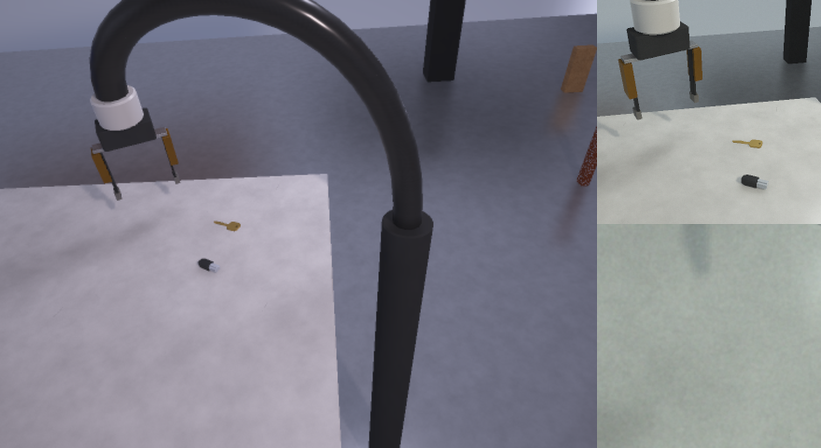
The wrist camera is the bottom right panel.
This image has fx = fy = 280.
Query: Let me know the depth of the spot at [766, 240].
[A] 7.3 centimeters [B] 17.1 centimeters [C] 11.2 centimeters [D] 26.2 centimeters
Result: [B]
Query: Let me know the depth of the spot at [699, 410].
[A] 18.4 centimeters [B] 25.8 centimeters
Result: [A]
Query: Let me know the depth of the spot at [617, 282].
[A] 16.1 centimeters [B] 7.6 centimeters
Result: [A]
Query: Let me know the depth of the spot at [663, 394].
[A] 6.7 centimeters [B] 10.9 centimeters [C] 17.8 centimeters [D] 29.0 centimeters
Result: [C]
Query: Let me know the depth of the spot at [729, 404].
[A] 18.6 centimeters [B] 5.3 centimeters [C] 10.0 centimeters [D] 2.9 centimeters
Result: [A]
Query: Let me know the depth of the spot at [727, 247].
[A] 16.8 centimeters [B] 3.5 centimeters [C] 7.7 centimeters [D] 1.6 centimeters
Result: [A]
